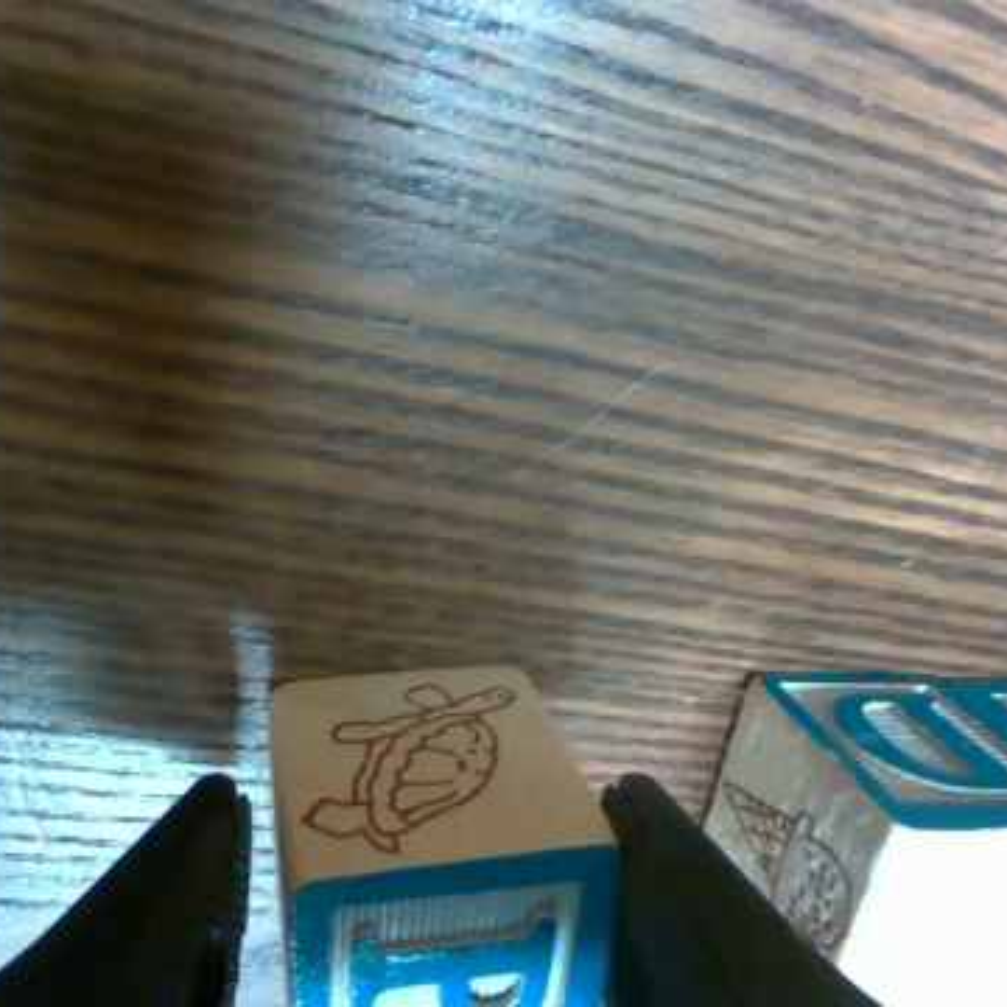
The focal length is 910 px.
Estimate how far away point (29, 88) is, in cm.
7.7
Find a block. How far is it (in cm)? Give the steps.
Position in the image: (448, 854)
Edges: (278, 837), (611, 837)
Apparent size = 611 - 278 = 333 px
Actual size ≈ 2.9 cm
Distance from the camera = focal length * actual size / apparent size = 910 * 2.9 / 333 = 7.9 cm
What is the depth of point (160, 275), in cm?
8.4
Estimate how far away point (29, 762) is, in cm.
10.0
